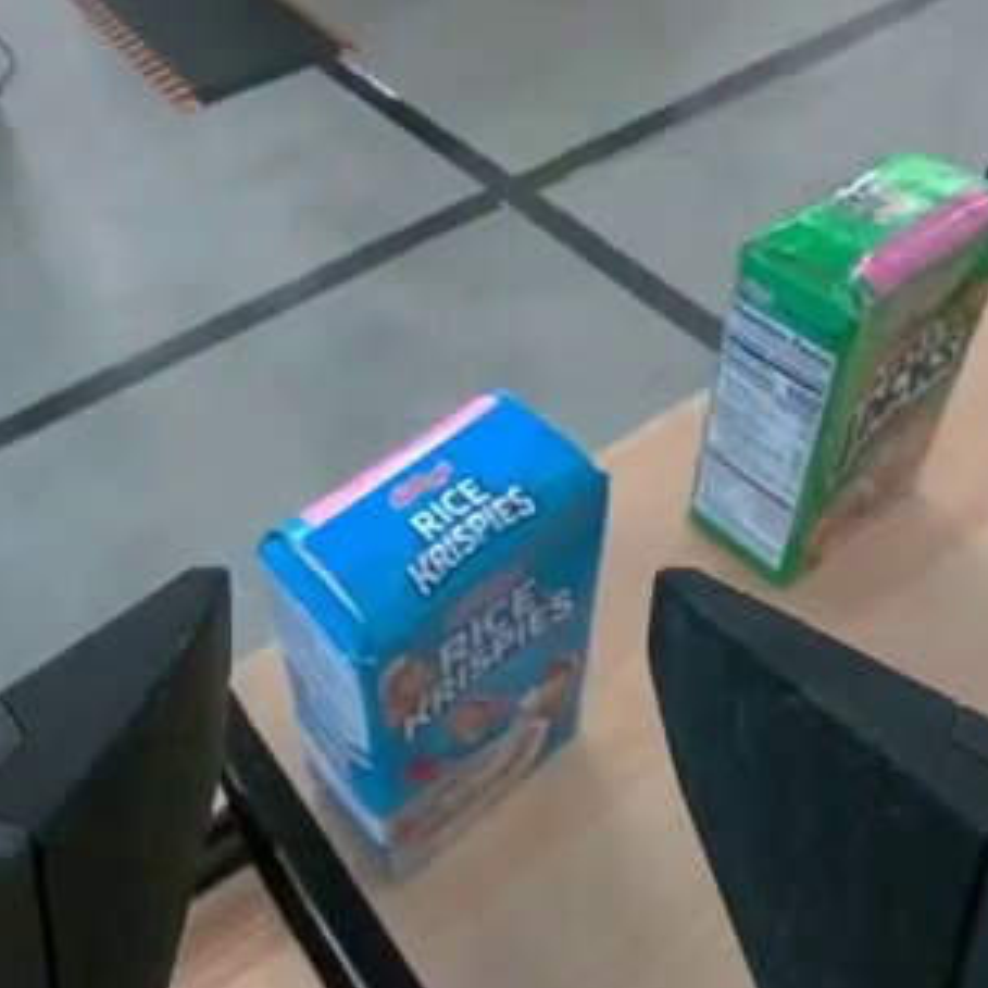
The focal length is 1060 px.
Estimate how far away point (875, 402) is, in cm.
30.9
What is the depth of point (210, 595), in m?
0.099
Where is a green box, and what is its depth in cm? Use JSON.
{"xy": [846, 360], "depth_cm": 27.9}
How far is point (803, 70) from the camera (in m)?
2.511
